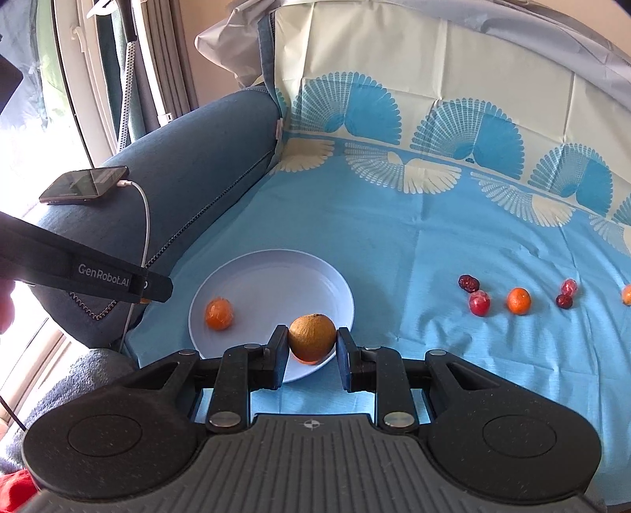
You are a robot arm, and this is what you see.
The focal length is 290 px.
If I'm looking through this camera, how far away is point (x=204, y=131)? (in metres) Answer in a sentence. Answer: The picture puts point (x=204, y=131) at a depth of 0.482 m.
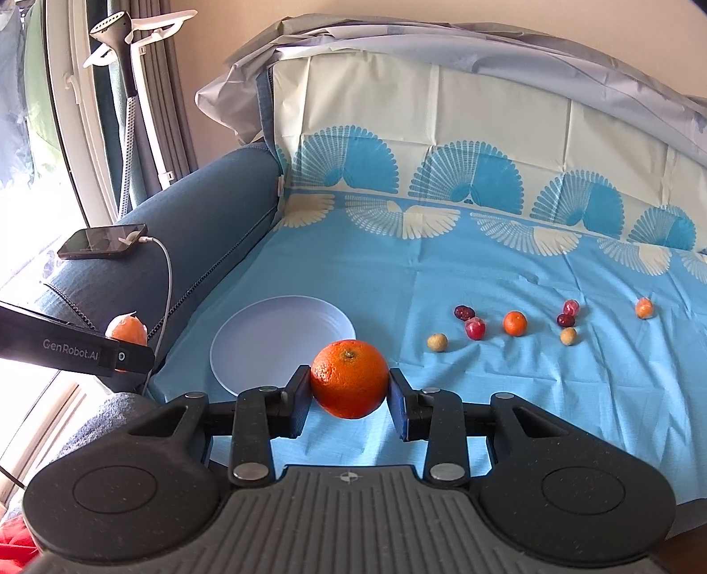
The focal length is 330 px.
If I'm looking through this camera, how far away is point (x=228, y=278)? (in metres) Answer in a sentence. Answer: The picture puts point (x=228, y=278) at a depth of 0.600 m.
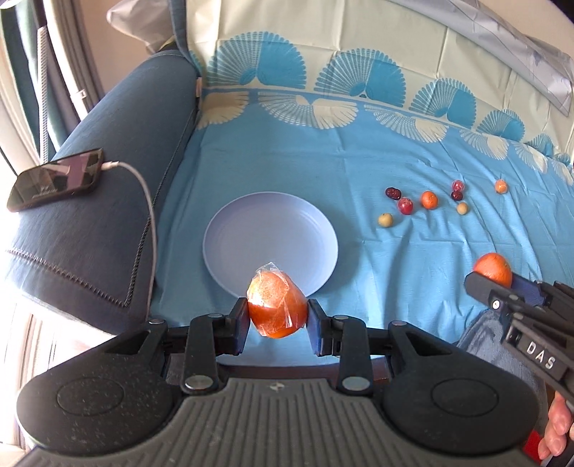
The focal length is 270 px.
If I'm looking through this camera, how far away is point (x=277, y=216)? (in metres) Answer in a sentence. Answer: The picture puts point (x=277, y=216) at a depth of 0.442 m.
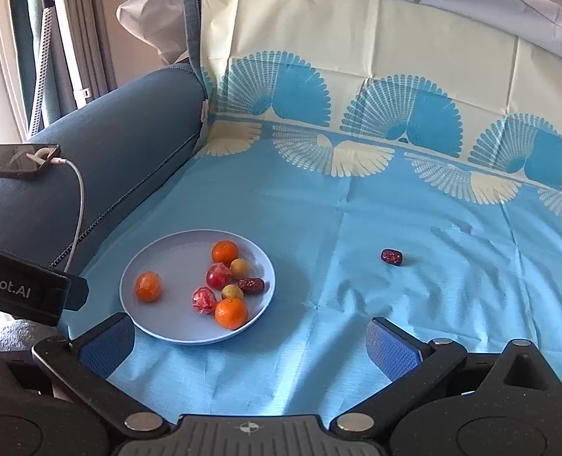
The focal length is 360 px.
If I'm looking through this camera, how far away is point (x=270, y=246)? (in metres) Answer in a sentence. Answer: The picture puts point (x=270, y=246) at a depth of 0.539 m.
